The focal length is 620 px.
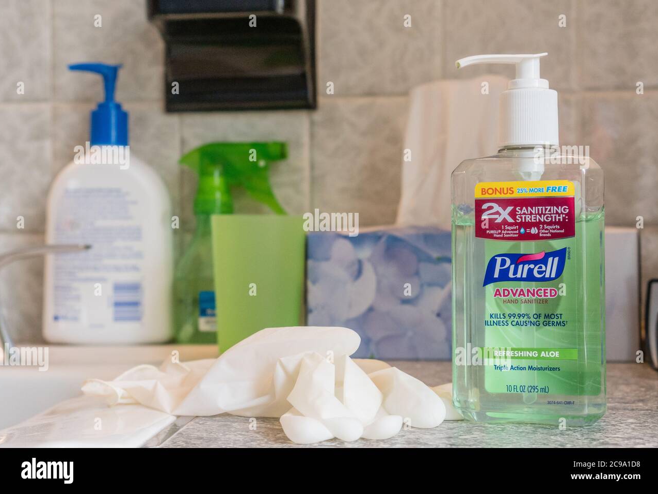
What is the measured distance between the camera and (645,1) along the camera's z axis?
74cm

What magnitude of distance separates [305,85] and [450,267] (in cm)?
30

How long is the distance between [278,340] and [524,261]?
17 centimetres

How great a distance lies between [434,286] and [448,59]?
0.31 metres

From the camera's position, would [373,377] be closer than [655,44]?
Yes

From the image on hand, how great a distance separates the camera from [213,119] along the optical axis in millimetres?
793

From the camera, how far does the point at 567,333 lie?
378 millimetres

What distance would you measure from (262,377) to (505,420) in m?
0.16

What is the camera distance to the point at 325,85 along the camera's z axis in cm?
78

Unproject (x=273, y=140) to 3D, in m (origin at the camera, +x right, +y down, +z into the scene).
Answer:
(-0.07, -0.14, 0.79)

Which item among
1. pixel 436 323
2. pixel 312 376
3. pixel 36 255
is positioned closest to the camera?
pixel 312 376

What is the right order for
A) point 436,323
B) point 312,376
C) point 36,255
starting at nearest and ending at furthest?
point 312,376 → point 436,323 → point 36,255

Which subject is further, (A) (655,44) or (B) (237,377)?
(A) (655,44)

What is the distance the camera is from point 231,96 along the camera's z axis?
2.52ft

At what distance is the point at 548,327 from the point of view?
379mm

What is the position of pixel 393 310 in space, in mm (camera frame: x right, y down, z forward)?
(65, 64, 622)

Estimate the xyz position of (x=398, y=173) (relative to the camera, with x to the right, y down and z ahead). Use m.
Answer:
(0.09, -0.09, 0.78)

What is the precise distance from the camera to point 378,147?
0.78m

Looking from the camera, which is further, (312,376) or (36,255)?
(36,255)

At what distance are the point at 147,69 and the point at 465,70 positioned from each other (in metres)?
0.41

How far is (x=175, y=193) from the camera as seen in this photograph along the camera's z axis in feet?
2.62

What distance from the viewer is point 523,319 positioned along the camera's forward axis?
382mm

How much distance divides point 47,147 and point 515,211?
0.66 metres
